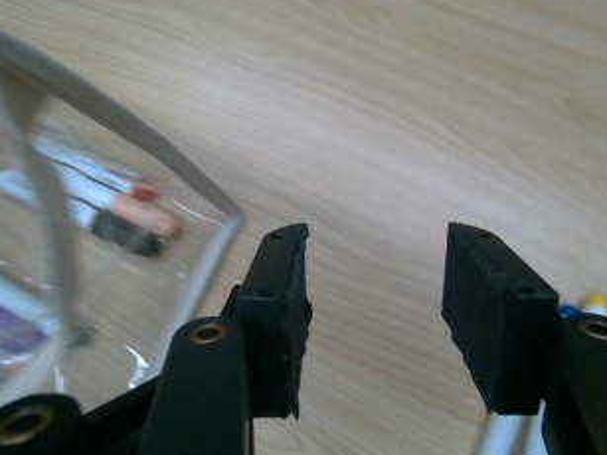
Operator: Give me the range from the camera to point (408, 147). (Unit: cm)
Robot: The camera is 29.9 centimetres from point (408, 147).
